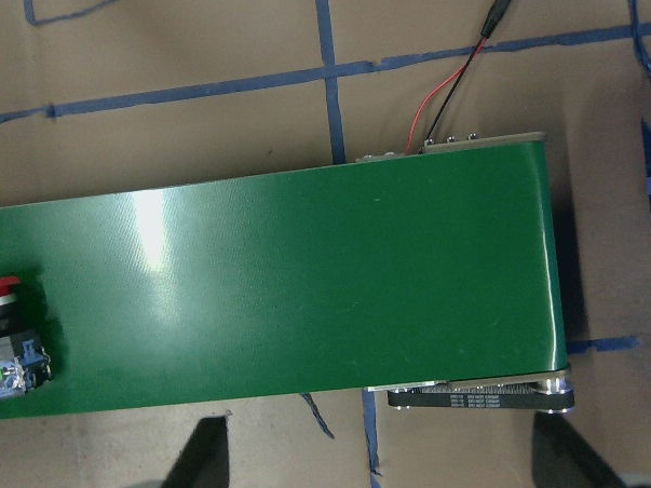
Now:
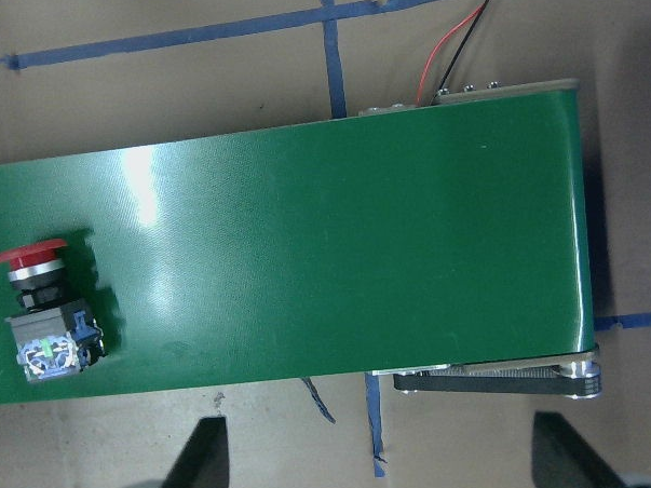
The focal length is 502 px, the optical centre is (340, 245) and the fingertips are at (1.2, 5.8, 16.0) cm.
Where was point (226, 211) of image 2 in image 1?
[228, 247]
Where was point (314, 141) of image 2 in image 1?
[314, 185]
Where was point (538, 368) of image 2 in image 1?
[517, 385]
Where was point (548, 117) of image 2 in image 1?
[520, 165]
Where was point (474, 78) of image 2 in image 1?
[457, 130]
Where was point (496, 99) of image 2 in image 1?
[475, 149]
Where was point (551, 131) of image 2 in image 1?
[523, 176]
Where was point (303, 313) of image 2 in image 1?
[302, 335]
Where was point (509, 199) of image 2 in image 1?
[488, 234]
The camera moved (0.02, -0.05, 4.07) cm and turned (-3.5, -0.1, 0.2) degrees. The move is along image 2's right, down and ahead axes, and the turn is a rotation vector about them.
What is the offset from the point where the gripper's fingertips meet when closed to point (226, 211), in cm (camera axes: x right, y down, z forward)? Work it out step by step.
Same point in image 1: (228, 247)
Lens distortion: small
Corrected for the turn = (228, 247) rotated by (3.5, 0.1, -0.2) degrees = (229, 217)
Disparity in y = 217 - 211 = 6 px, too small to triangulate
Depth by eye ≈ 29.9 cm
Right of the camera = (x - centre x) · depth / focal length = (226 - 340) · 29.9 / 502 = -6.8 cm
Down from the camera = (y - centre y) · depth / focal length = (211 - 245) · 29.9 / 502 = -2.0 cm
Offset = (right, down, depth) - fingertips = (-6.8, -2.0, 29.9) - (1.2, 5.8, 16.0) = (-8.0, -7.8, 13.9) cm
Between the fingers? no
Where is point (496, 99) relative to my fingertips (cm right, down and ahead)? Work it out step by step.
Same point in image 1: (475, 149)
Lens distortion: small
Corrected for the turn = (475, 149) rotated by (3.5, 0.1, -0.2) degrees = (477, 116)
Disparity in x = 477 - 496 = -19 px
Pixels from centre = 477 - 340 = 137 px
Depth = (focal length · move right - pixels from centre · move ahead) / disparity = (502 · 0.02 - 137 · 4.07) / (-19) = (10.04 - 557.59) / (-19) = -547.55 / (-19) = 28.8 cm
Right of the camera = (x - centre x) · depth / focal length = (496 - 340) · 28.8 / 502 = 8.9 cm
Down from the camera = (y - centre y) · depth / focal length = (99 - 245) · 28.8 / 502 = -8.4 cm
Offset = (right, down, depth) - fingertips = (8.9, -8.4, 28.8) - (1.2, 5.8, 16.0) = (7.7, -14.2, 12.8) cm
Between the fingers? no
